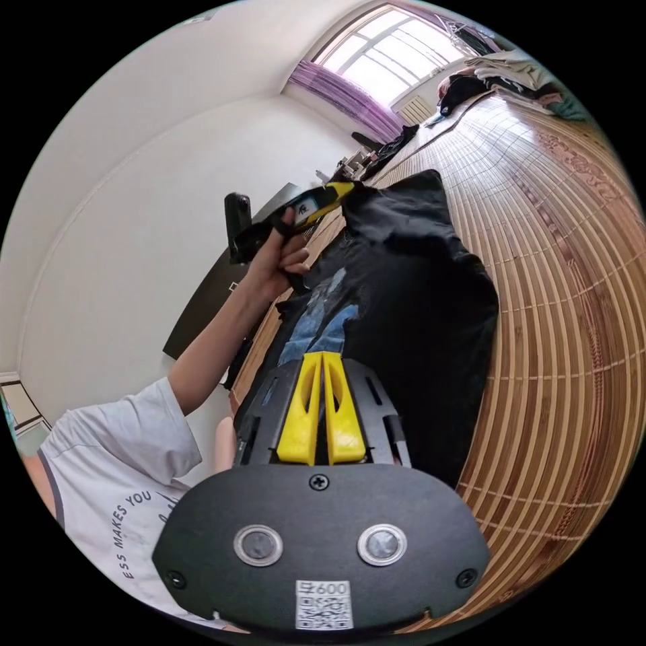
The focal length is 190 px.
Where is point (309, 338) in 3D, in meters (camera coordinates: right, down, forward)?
(-0.030, 0.016, 0.491)

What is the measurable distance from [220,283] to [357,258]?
159.4 cm

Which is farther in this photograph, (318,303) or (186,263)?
(186,263)

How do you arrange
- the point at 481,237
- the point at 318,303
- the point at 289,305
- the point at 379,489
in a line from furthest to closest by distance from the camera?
the point at 289,305 > the point at 318,303 > the point at 481,237 > the point at 379,489

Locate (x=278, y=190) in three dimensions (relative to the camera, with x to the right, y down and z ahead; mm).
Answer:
(-555, -1812, 2011)

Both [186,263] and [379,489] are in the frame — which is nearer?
[379,489]

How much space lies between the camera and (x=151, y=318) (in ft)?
4.483

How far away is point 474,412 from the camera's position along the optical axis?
135 millimetres

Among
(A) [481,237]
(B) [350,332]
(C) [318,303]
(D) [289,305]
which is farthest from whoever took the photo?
(D) [289,305]

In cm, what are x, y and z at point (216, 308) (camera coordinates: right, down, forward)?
(-98.5, -22.0, 161.5)

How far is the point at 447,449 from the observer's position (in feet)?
0.449

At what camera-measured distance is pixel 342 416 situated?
0.069 metres

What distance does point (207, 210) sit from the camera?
1.638 meters

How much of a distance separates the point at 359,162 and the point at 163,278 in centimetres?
284.5

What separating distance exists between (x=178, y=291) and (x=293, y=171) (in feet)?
7.261

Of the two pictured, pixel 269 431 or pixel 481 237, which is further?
pixel 481 237

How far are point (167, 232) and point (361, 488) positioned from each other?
2.417 m

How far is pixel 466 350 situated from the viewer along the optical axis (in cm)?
17.0

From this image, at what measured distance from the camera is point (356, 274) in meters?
0.488

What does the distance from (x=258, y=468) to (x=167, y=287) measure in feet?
6.888

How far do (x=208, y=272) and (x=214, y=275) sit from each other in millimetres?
79

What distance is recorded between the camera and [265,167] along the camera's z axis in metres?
1.946

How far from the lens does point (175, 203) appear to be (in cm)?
145.3
